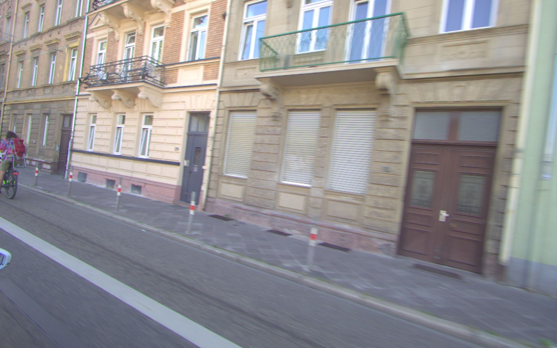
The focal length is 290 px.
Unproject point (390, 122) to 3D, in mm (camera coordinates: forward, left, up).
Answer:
(6787, -2613, 1349)

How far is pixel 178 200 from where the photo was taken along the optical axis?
1067 centimetres

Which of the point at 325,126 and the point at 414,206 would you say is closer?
the point at 414,206

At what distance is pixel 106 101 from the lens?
43.0ft

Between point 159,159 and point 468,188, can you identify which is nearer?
point 468,188

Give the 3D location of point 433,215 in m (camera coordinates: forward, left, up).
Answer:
(6.54, -3.52, -0.74)

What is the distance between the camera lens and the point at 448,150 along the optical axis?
253 inches

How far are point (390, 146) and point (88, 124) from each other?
48.4ft

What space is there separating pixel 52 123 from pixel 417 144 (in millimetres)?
19170

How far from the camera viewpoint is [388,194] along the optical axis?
6.71 m

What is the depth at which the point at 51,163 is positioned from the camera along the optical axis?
1633cm

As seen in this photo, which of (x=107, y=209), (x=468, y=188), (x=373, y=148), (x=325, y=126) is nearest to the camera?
(x=468, y=188)

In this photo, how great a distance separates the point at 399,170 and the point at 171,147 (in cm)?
817

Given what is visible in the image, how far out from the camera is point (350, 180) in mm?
7484

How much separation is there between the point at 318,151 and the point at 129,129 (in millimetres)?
8954

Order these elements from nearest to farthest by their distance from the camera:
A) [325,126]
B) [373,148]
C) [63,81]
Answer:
[373,148] → [325,126] → [63,81]

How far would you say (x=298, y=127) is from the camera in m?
8.33

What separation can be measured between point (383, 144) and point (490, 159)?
2.15 metres

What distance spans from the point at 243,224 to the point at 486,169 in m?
6.06

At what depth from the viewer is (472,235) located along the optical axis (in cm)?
613

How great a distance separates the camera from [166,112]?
1117 centimetres

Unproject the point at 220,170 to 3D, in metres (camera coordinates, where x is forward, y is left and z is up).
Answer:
(9.61, 1.98, 0.35)

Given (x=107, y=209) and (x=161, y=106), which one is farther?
(x=161, y=106)
